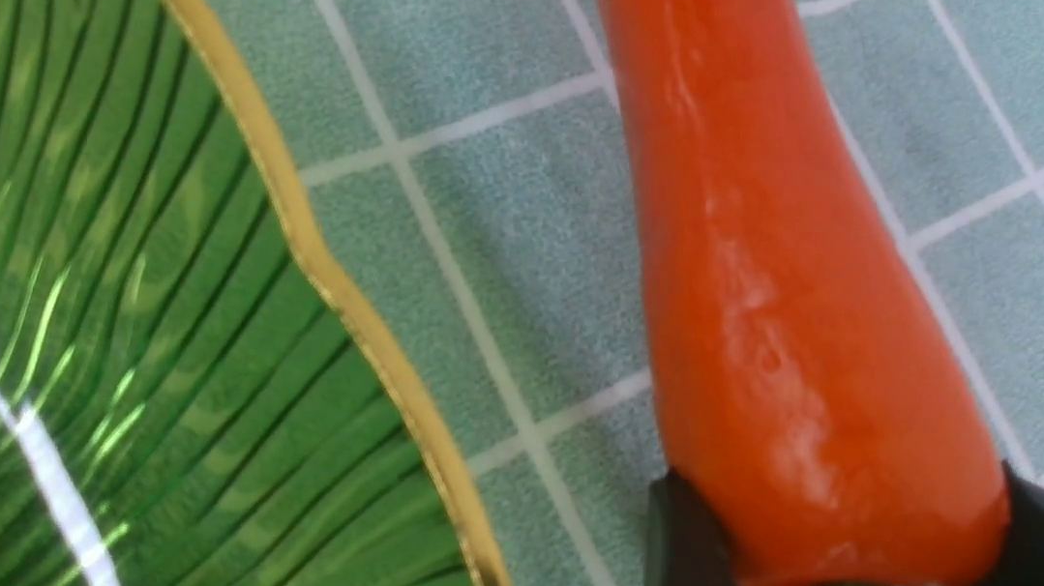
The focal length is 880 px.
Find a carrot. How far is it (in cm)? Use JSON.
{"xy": [824, 434], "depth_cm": 9.8}
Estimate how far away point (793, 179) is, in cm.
10.3
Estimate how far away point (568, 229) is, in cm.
16.7
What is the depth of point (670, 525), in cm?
9.7
